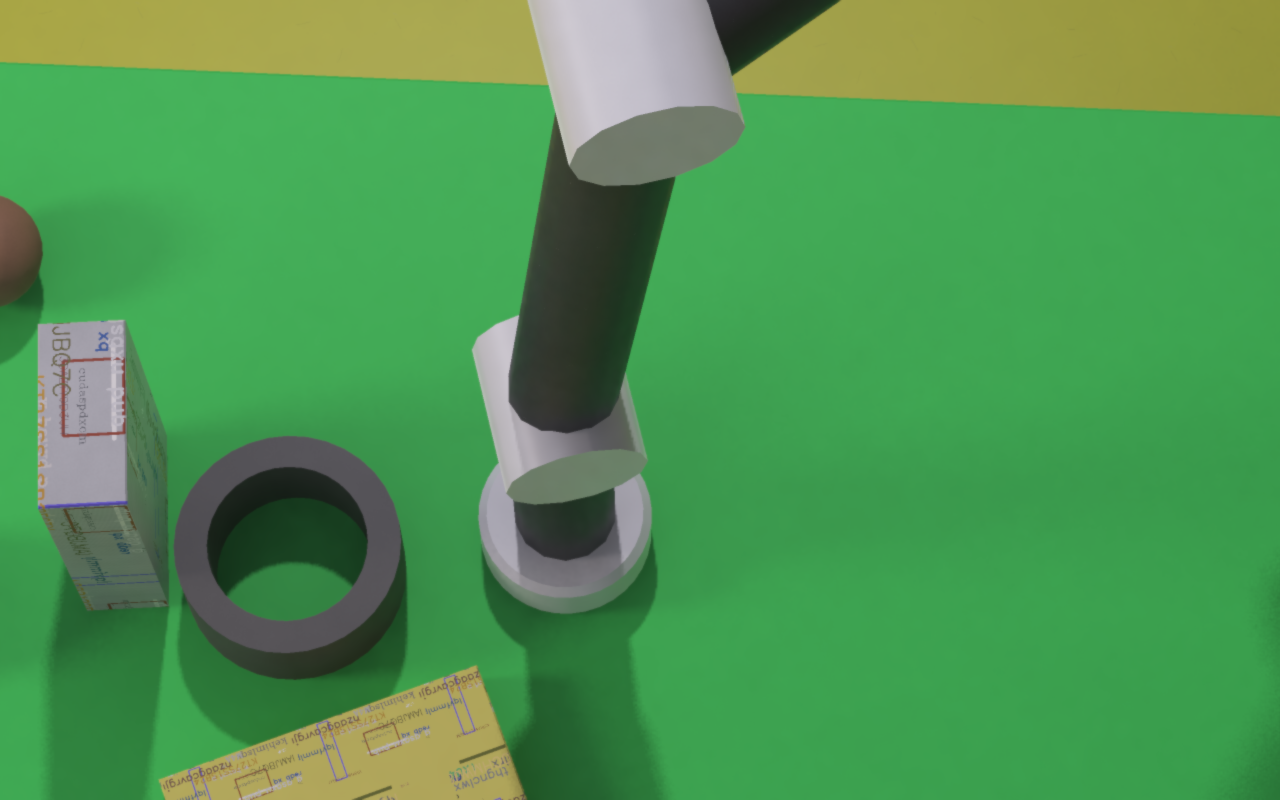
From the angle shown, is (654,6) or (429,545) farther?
(429,545)

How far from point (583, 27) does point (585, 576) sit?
53.0 centimetres

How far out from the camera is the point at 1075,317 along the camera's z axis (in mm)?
1871

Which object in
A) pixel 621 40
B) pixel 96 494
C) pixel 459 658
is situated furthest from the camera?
pixel 459 658

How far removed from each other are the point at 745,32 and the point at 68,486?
476mm

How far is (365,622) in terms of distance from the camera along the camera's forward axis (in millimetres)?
1771

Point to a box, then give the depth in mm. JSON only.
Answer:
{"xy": [102, 465], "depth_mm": 1672}

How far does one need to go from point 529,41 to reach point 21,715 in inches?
35.45

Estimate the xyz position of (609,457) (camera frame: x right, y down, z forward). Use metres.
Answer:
(-0.013, 0.025, 1.628)

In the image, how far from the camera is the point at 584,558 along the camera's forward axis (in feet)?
5.88

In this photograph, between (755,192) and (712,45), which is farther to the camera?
(755,192)

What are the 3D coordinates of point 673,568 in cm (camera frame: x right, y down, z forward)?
(1.6, 8.2, 182.7)

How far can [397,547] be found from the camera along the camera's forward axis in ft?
5.84

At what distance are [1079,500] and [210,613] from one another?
1.392 feet

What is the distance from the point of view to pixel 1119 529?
6.019 ft

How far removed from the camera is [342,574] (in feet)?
5.99

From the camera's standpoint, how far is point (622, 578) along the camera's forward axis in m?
1.80

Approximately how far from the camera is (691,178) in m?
1.90
